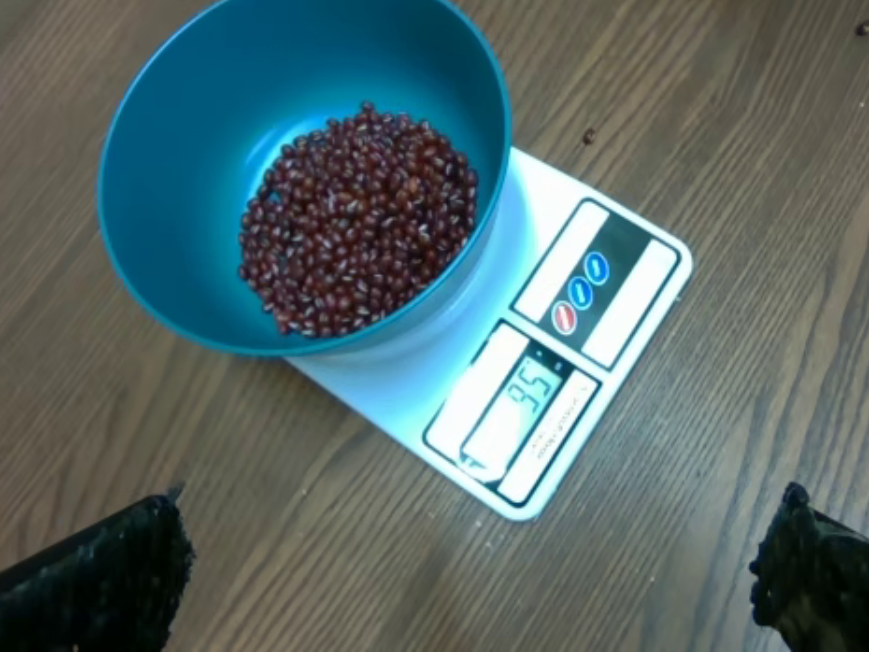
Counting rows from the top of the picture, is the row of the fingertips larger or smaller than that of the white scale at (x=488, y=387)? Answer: larger
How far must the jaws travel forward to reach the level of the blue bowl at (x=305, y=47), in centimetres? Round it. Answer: 24 centimetres
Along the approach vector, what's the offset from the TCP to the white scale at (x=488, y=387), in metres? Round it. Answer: 0.16 metres
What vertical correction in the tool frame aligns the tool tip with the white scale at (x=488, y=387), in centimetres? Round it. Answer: down 8 centimetres
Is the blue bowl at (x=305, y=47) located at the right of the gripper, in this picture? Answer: nope
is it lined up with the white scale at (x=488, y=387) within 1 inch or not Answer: nope
